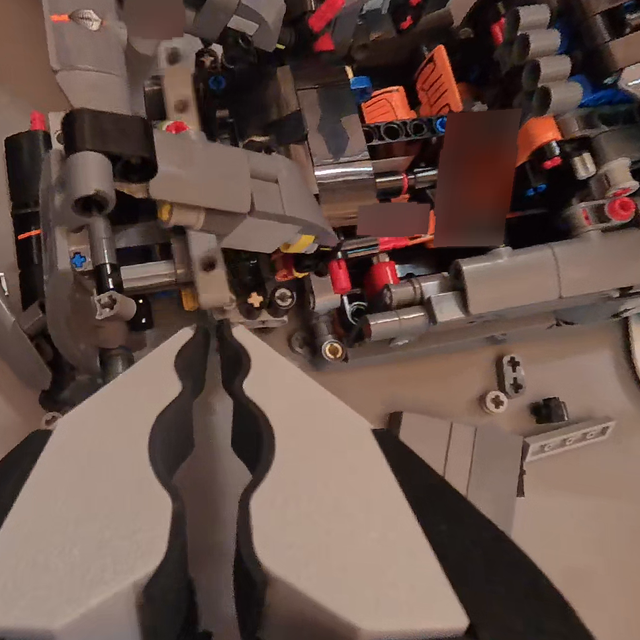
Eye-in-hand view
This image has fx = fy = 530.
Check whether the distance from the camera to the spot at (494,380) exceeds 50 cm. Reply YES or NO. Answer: NO
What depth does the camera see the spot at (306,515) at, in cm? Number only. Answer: 7.6
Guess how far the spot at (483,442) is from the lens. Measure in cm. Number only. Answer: 17.9
